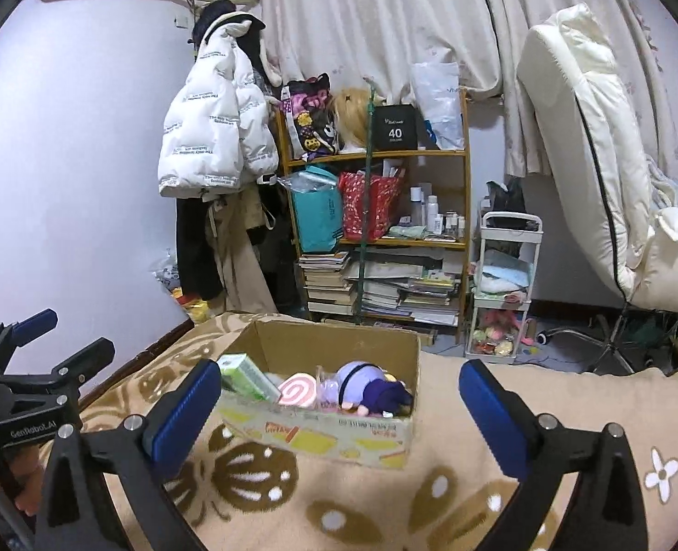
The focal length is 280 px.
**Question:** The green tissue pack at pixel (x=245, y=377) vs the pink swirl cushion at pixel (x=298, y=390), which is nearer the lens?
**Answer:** Looks like the green tissue pack.

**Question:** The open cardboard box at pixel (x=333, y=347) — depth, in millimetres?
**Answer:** I'd say 396 millimetres.

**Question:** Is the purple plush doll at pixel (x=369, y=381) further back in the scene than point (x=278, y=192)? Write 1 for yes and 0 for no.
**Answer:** 0

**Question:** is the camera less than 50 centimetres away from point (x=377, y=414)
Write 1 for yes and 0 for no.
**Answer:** 1

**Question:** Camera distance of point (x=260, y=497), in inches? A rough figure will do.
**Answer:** Roughly 10 inches from the viewpoint.

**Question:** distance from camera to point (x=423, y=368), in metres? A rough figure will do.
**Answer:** The camera is 0.44 metres from point (x=423, y=368).

